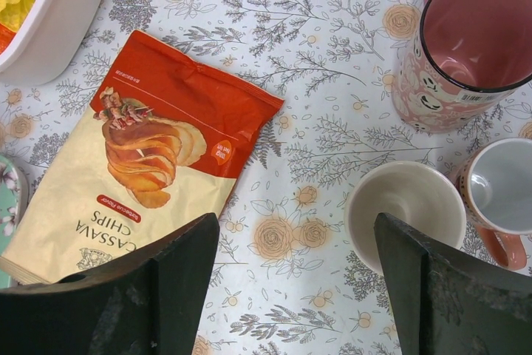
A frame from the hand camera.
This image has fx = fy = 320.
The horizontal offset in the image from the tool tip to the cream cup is 10.6 centimetres right.
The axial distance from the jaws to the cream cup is 9.9 centimetres.
